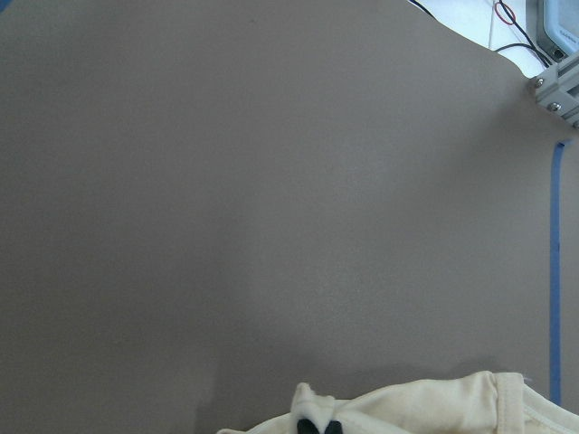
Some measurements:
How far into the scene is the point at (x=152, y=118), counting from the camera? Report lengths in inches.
Close to 9.2 inches.
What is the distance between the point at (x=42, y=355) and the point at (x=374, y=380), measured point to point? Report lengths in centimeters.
16.2 centimeters or so.
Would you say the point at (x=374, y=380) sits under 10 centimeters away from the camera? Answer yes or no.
no
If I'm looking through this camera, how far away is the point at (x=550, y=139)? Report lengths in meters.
Estimated at 0.374 meters.
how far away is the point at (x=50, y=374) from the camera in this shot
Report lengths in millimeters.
Looks like 174 millimeters.
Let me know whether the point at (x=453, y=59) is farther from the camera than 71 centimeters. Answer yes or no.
no
